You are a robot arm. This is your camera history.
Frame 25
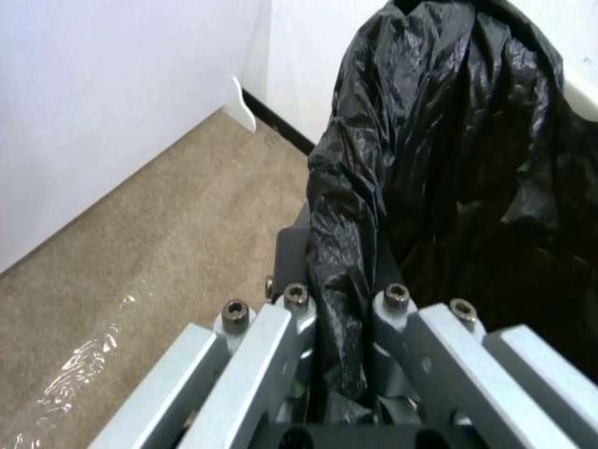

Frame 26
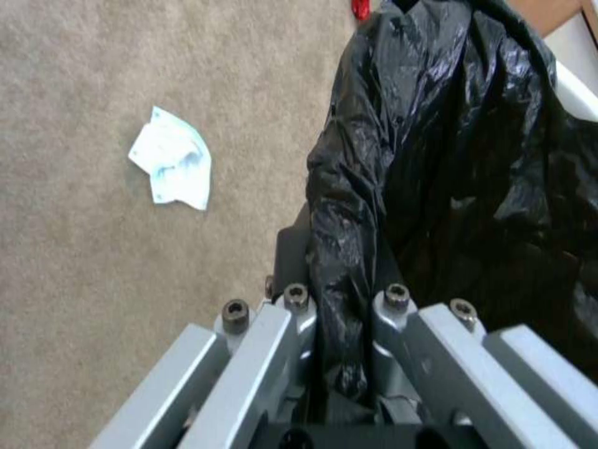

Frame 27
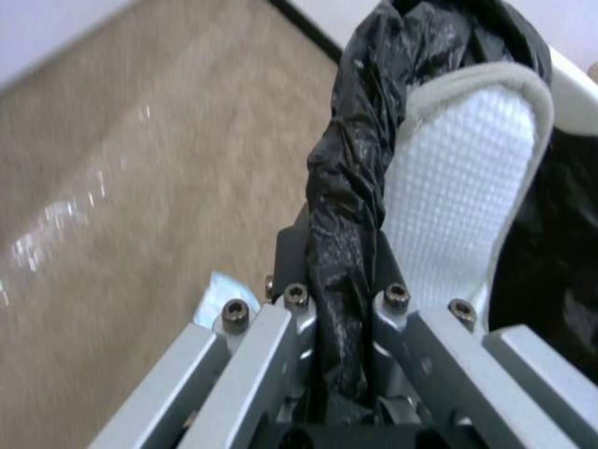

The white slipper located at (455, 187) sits 14.8 cm from the camera.
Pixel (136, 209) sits 55.6 cm from the camera.
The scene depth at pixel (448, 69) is 13.5 cm.
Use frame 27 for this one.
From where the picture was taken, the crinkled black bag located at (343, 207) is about 10.4 cm away.
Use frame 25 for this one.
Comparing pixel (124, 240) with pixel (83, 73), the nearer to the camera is pixel (83, 73).
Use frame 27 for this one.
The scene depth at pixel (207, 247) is 59.4 cm.
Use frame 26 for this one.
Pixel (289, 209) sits 61.2 cm from the camera.
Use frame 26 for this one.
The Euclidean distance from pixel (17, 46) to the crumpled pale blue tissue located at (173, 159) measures 21.2 cm.
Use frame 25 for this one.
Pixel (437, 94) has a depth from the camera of 17.4 cm.
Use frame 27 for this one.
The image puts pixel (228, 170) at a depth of 70.8 cm.
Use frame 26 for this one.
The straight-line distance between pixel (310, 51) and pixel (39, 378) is 70.3 cm.
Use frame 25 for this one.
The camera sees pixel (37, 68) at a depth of 39.7 cm.
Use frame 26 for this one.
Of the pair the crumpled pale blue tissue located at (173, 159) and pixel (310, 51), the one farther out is pixel (310, 51).
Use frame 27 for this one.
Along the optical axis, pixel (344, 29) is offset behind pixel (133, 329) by 62.0 cm.
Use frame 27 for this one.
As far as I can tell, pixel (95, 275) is 47.6 cm from the camera.
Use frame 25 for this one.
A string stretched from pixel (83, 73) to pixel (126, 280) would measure 28.5 cm.
